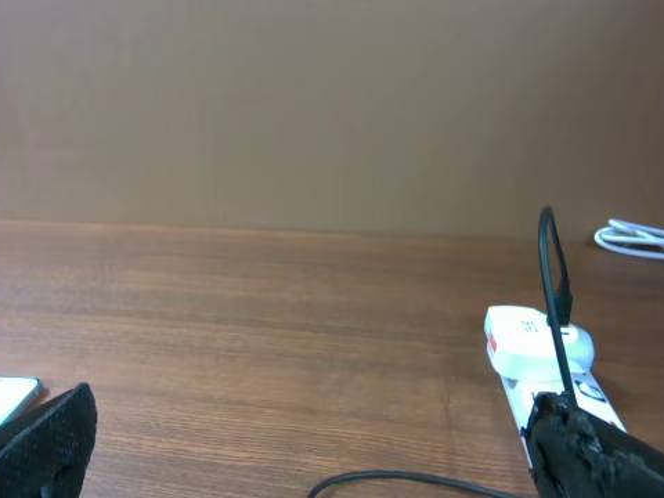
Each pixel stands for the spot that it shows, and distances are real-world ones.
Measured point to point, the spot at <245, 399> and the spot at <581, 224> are 504 mm apart.
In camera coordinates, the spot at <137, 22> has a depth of 537 mm.
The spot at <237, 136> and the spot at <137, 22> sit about 179 mm from each other.
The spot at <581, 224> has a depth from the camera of 612 mm.
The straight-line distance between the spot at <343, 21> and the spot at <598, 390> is 452 mm.
